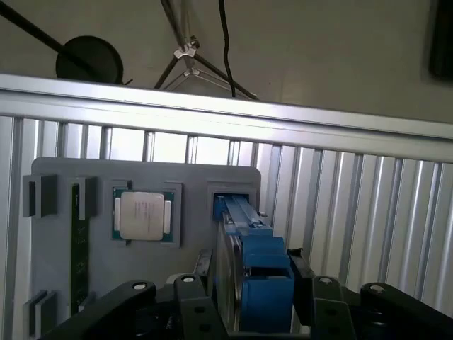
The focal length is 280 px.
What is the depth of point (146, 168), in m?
0.250
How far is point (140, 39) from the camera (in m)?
1.018
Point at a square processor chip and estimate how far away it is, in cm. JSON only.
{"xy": [142, 214], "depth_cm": 24.1}
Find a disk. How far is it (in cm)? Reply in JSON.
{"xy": [251, 241], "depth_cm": 13.0}
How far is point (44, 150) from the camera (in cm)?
25.4
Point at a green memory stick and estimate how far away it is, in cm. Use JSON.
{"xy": [78, 248], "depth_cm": 24.1}
